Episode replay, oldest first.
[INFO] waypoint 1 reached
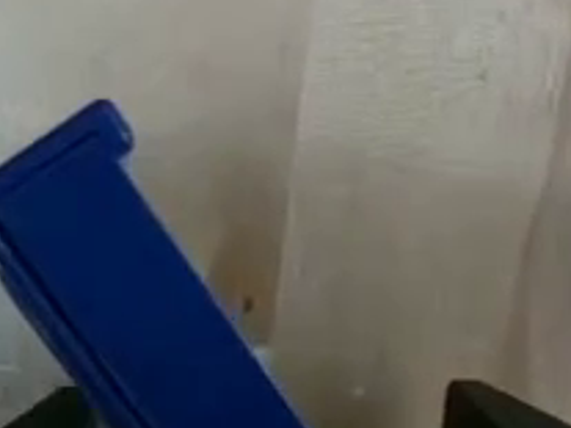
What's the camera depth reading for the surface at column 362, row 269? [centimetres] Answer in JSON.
{"estimate_cm": 12.0}
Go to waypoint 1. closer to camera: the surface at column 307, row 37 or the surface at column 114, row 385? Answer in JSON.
{"estimate": "surface at column 114, row 385"}
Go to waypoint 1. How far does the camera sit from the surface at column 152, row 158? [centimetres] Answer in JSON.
{"estimate_cm": 11.5}
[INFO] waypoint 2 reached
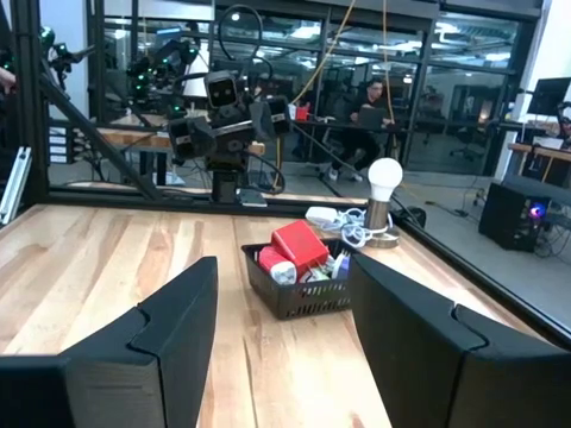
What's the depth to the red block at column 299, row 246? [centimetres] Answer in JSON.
{"estimate_cm": 45.4}
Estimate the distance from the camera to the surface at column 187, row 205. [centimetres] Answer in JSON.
{"estimate_cm": 76.4}
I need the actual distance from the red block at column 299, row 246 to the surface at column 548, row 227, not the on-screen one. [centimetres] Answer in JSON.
{"estimate_cm": 363.5}
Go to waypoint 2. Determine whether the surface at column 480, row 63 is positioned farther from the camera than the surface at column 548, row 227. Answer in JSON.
{"estimate": true}
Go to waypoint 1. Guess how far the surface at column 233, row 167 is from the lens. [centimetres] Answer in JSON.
{"estimate_cm": 11.7}
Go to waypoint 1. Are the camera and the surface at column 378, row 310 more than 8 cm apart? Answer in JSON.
{"estimate": true}
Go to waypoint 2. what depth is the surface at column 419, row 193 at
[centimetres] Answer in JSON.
{"estimate_cm": 460.2}
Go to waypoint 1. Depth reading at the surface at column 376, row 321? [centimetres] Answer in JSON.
{"estimate_cm": 11.9}
